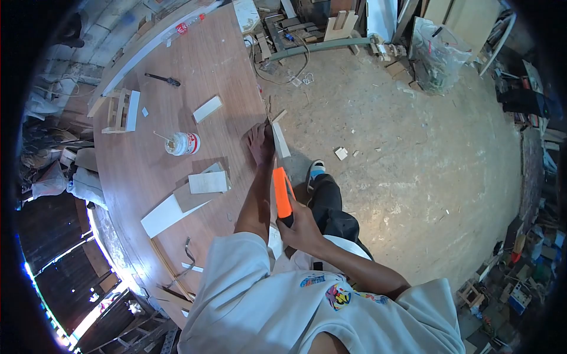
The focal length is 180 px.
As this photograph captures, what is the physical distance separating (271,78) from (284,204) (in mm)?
1276

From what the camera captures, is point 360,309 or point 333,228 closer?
point 360,309

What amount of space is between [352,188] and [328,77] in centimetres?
90.0

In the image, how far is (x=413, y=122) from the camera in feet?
4.096

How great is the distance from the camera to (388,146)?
1296 mm

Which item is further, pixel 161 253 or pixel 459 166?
pixel 459 166

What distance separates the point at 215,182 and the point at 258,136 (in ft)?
0.719

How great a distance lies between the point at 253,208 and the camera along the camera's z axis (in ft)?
1.271

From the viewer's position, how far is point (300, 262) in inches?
18.63

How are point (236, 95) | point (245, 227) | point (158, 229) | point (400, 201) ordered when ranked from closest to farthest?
point (245, 227), point (236, 95), point (158, 229), point (400, 201)

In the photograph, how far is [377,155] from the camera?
4.309 feet

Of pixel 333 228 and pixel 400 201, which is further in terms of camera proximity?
pixel 400 201

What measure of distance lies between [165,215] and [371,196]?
4.613ft

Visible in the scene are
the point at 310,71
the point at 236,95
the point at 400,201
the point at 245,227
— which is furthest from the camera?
the point at 400,201

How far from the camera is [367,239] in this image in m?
1.456

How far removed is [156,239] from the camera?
2.307 ft

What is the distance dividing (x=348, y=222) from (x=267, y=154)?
0.325 metres

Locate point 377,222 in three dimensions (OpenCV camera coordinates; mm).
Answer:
(725, 337, 1430)

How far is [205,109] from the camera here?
0.565 m

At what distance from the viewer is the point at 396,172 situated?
132.9 centimetres

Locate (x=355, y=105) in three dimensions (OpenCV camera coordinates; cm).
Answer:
(48.4, -60.5, 125.9)

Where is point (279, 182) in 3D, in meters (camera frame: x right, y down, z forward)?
(-0.028, -0.002, 0.363)

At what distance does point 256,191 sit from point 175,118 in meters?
0.499
